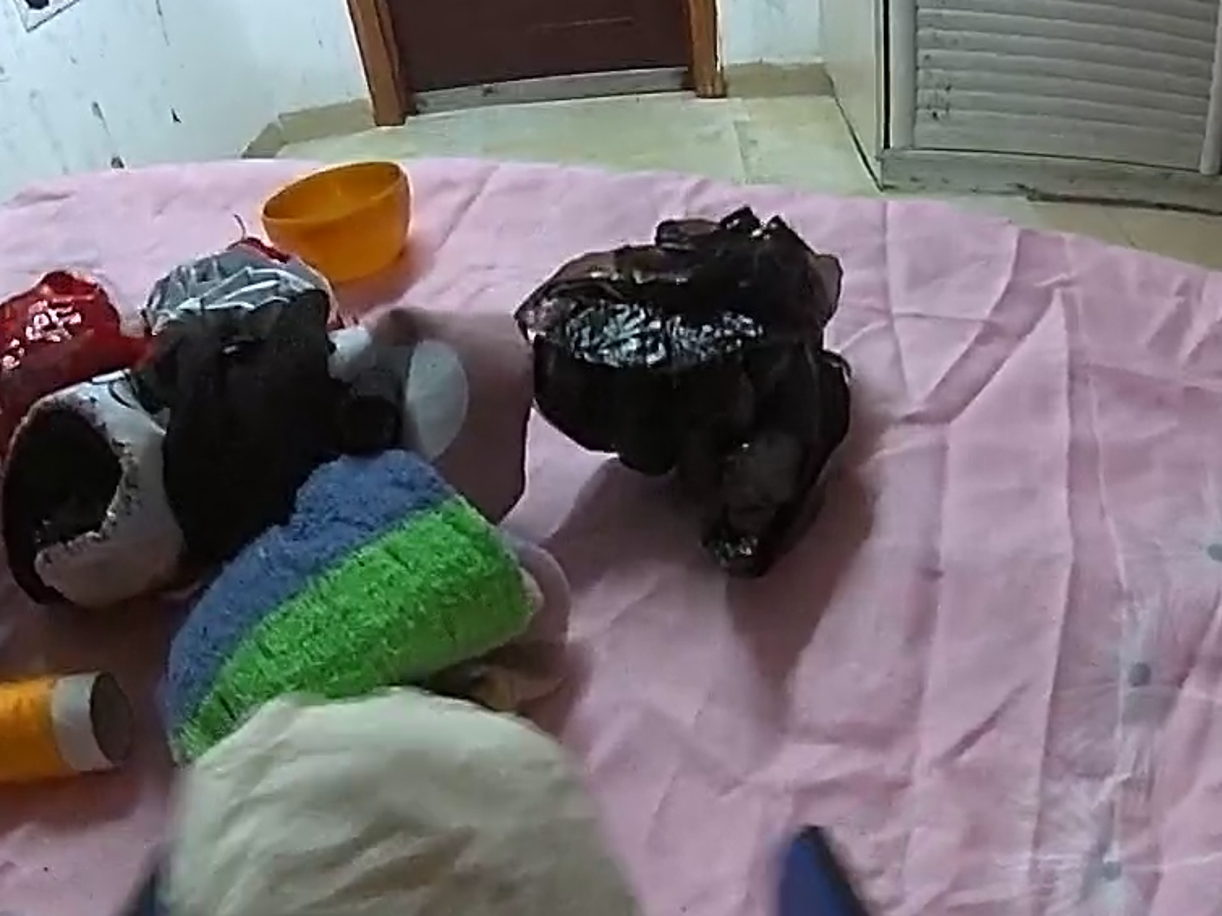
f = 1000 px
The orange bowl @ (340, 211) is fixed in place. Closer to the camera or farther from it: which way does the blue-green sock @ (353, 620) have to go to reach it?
farther
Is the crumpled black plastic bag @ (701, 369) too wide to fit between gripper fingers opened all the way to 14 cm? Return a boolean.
false
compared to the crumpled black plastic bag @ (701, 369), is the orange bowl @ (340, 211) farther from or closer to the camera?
farther
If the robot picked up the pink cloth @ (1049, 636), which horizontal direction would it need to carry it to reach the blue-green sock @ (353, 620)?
left
